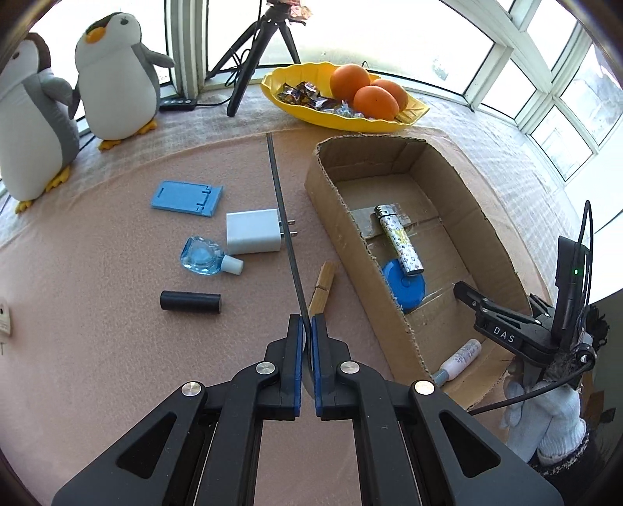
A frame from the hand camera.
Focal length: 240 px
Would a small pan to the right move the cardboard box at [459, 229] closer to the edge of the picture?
No.
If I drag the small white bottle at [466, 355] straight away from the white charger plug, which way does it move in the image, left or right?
Right.
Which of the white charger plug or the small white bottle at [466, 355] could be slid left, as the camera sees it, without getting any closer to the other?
The white charger plug.
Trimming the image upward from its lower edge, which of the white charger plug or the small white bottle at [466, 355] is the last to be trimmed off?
The white charger plug.
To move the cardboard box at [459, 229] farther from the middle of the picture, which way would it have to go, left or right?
Right.
